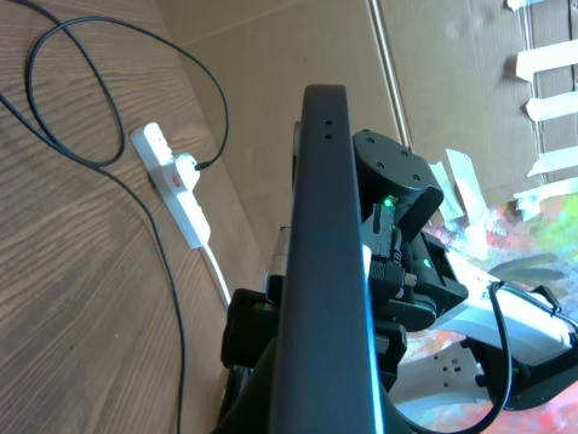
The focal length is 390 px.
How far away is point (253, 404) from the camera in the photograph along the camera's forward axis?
6.4 cm

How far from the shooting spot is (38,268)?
1.130ft

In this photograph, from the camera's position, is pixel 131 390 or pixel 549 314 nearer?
pixel 549 314

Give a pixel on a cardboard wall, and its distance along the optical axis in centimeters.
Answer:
(275, 60), 90.2 centimeters

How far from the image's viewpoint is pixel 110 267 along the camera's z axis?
0.44 metres

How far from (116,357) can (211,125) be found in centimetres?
66.5

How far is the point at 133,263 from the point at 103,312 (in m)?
0.09

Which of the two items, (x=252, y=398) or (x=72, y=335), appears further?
(x=72, y=335)

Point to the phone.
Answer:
(322, 217)

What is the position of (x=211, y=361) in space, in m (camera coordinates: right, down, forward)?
(-0.118, 0.221, 0.602)

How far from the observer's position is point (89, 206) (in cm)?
43.5

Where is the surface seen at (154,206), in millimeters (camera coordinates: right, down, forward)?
(-194, -15, 574)

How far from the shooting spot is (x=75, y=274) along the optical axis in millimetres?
385

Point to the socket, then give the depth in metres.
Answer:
(178, 181), 0.582 metres

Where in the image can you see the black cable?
(69,72)

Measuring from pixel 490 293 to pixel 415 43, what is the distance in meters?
0.71

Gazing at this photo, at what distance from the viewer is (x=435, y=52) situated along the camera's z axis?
87.3 centimetres

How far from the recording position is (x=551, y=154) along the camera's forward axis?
3.096ft

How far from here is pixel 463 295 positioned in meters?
0.30

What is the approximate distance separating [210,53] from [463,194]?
0.71 m

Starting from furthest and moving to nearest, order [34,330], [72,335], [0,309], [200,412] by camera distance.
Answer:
[200,412]
[72,335]
[34,330]
[0,309]
